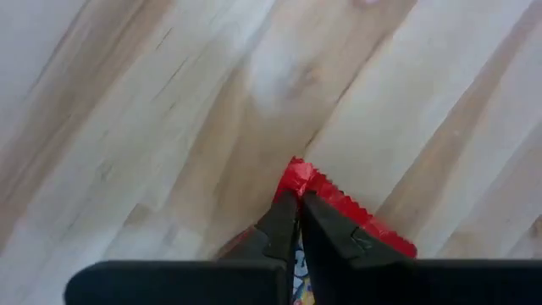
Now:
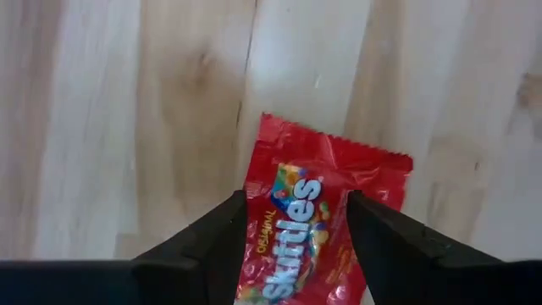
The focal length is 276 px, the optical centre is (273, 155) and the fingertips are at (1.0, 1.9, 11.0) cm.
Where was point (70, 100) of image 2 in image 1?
[162, 55]
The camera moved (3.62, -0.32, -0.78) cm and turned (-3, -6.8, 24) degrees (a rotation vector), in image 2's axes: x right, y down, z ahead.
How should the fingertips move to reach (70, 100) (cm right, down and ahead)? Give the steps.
Same point in image 1: (162, 55)
Lens distortion: small
With the camera's turn undone = (162, 55) rotated by (3, 6.8, -24) degrees = (164, 90)
Shift in x = 164 − 70 = 94 px
Pixels from centre = 164 − 273 = -109 px
Depth = (focal length × move right − pixels from centre × move ahead) ÷ shift = (276 × 3.62 − (-109) × (-0.78)) ÷ 94 = (999.12 − 85.02) ÷ 94 = 914.1 ÷ 94 = 9.7 cm
Right of the camera ≈ -7.3 cm
Down from the camera ≈ -2.0 cm
Offset = (right, down, depth) − fingertips = (-7.3, -2.0, 9.7) − (1.0, 1.9, 11.0) = (-8.3, -3.9, -1.3) cm
Would the fingertips close on that exact spot? no
